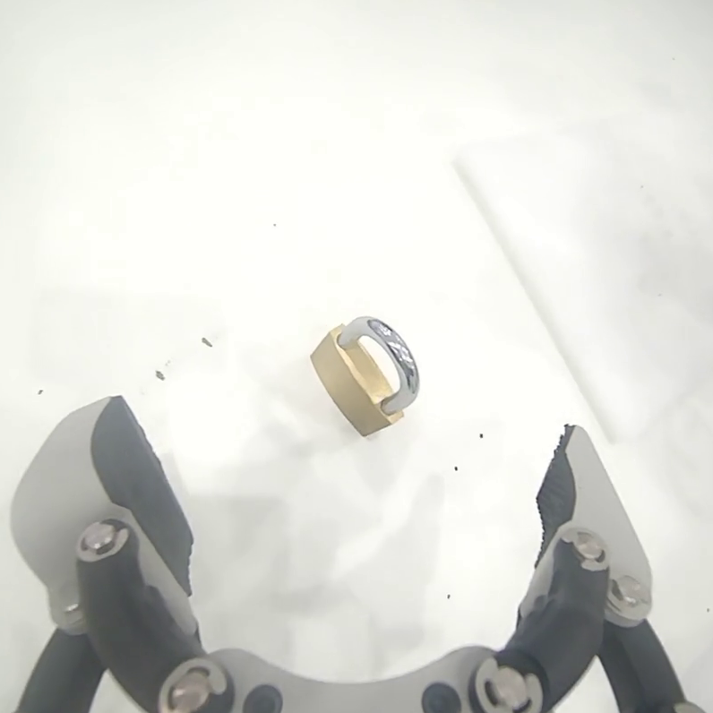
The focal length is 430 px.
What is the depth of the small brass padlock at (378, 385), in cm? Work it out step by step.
Actual span ≈ 4.2 cm
Opposite edges: (339, 326), (400, 418)
Span in the image = √((400 - 339)² + (418 - 326)²) = 110 px
Distance = focal length × actual span / span in the image = 430 × 4.2 / 110 = 16.4 cm
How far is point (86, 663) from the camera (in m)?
0.080
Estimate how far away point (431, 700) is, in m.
0.061
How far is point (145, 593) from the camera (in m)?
0.073
